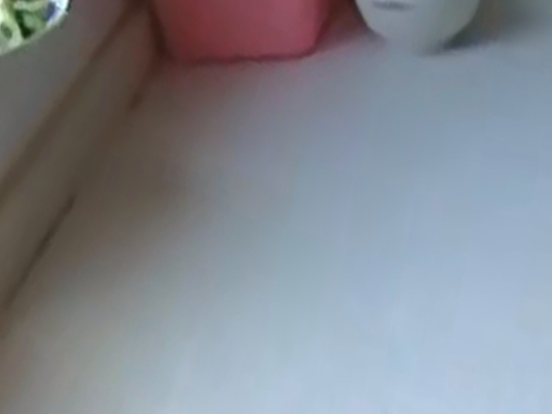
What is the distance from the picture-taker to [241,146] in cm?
104.3

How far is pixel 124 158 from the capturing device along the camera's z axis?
998mm

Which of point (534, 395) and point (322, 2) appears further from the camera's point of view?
point (322, 2)

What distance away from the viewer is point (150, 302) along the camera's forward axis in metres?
0.937

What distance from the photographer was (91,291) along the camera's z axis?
36.72 inches

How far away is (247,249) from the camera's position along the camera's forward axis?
3.223 feet

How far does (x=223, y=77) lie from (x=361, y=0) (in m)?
0.138

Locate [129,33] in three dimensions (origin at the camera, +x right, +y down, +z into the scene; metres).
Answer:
(-0.124, -0.148, 1.121)

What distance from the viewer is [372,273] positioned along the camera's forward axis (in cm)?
93.5

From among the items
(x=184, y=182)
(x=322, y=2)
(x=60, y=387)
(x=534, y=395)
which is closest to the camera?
(x=534, y=395)

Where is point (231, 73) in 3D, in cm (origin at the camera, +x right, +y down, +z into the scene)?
(-3.8, -11.6, 113.5)

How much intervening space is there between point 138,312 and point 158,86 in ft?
0.756

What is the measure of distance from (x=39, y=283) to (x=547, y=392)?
36.4cm

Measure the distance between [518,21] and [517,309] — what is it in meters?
0.448

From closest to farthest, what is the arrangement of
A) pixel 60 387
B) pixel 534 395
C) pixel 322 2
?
pixel 534 395 → pixel 60 387 → pixel 322 2

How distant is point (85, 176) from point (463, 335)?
31.4cm

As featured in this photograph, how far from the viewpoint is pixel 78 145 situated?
98.5cm

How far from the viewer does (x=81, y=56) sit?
1.050 m

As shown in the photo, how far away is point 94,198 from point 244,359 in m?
0.180

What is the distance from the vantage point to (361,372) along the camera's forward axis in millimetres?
812

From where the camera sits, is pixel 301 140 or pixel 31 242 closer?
pixel 31 242

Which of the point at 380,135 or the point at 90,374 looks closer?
the point at 90,374

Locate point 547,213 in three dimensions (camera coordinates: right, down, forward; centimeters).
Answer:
(21.4, 0.5, 100.8)
